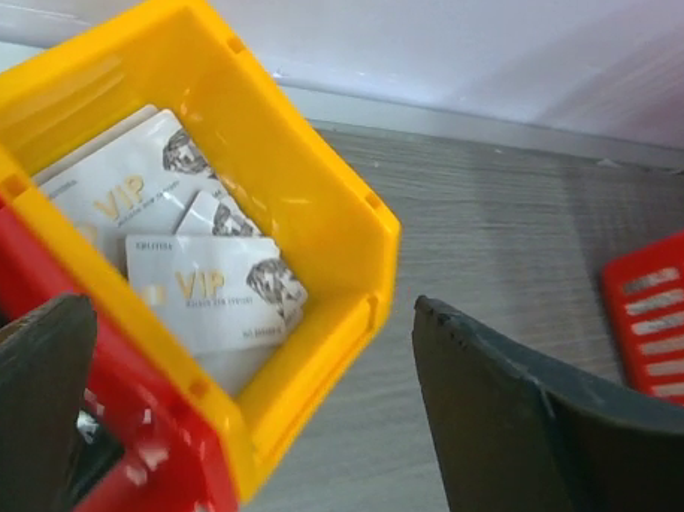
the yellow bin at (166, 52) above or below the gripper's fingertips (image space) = above
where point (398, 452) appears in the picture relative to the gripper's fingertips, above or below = below
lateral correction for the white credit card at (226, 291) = left
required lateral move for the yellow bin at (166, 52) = left
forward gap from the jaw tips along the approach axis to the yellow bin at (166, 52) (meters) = 0.15
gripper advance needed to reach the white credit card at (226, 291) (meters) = 0.08
